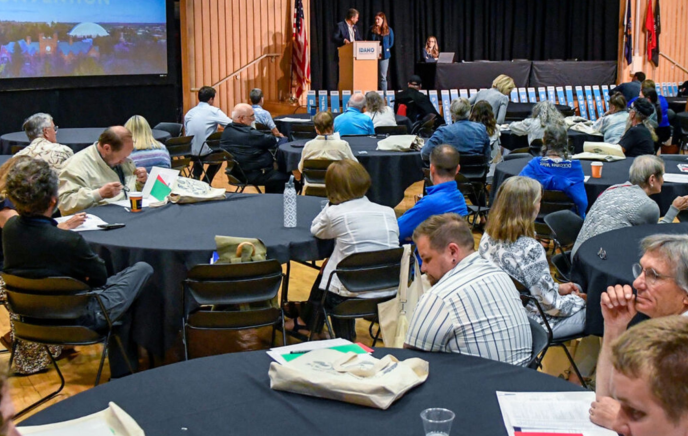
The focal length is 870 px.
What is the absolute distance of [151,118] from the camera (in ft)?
44.7

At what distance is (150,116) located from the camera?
44.7 ft

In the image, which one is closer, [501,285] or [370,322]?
[501,285]

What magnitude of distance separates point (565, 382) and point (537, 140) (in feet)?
22.7

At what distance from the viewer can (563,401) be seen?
2.47m

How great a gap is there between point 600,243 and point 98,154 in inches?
130

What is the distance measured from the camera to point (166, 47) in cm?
1351

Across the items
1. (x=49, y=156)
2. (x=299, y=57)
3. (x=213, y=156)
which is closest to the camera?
(x=49, y=156)

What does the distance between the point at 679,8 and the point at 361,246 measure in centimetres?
1651

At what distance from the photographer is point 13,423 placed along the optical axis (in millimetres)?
1683

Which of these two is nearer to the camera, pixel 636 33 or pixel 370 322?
pixel 370 322

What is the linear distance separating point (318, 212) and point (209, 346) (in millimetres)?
1048

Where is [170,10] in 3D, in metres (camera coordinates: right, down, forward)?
(-2.62, -3.15, 13.44)

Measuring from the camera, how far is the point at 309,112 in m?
13.9

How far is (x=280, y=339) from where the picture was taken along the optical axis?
5.17 metres

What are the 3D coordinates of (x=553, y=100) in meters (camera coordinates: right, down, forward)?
(4.05, -2.26, 16.63)

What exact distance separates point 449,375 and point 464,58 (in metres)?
17.5

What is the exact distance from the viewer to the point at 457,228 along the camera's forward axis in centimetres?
320

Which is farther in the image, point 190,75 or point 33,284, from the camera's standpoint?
point 190,75

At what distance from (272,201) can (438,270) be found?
2.76 m

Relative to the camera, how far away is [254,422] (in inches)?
95.0

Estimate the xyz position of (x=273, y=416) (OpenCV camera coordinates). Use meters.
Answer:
(-0.19, 0.55, 2.44)

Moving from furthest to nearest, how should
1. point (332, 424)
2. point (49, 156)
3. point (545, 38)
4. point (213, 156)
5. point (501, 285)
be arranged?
1. point (545, 38)
2. point (213, 156)
3. point (49, 156)
4. point (501, 285)
5. point (332, 424)
